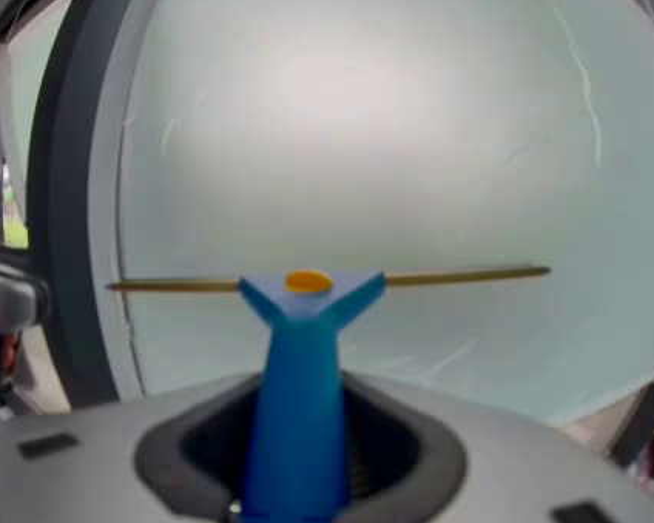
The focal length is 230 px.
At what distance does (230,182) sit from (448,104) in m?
0.299

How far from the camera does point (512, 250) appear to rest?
287 mm

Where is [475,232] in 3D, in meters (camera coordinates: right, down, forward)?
(0.197, -0.038, 0.282)

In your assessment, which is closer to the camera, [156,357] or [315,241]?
[315,241]

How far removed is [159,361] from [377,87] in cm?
53.7

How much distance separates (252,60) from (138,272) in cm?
35.4

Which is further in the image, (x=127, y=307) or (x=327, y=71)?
(x=127, y=307)

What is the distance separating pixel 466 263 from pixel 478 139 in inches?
6.42

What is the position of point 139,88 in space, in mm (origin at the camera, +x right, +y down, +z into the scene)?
(-281, -271, 238)

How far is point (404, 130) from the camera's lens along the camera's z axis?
26.0 centimetres

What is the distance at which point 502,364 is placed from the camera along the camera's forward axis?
0.320m

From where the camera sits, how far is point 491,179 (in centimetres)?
27.0

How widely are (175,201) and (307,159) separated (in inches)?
7.50

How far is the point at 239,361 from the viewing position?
1.044 ft

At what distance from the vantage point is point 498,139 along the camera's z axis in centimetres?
26.0

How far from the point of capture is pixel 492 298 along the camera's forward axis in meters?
0.299

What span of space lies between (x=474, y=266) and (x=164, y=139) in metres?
0.462

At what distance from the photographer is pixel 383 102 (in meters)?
0.253

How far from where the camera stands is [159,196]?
0.272 m

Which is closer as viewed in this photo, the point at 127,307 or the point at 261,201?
the point at 261,201

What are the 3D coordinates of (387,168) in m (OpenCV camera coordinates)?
(0.075, -0.111, 0.268)
